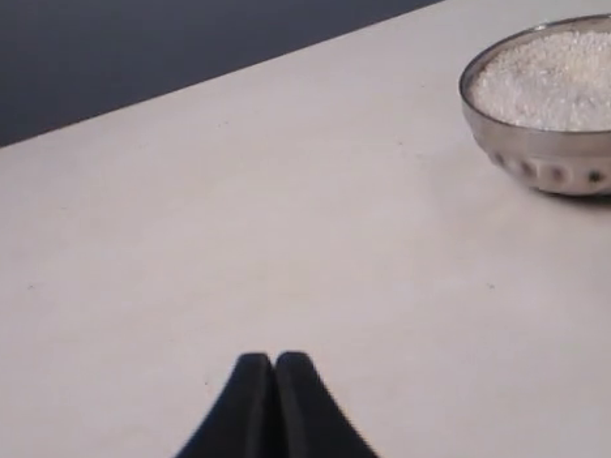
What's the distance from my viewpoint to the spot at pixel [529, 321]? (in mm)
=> 321 mm.
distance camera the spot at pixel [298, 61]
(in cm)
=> Estimated at 64.4 cm.
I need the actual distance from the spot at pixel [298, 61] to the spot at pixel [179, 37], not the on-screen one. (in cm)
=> ~31.1 cm
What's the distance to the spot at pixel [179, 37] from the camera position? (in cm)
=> Maybe 88.6 cm.
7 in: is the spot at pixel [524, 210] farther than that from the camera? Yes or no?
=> Yes
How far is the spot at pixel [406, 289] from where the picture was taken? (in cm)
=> Roughly 35.8 cm.
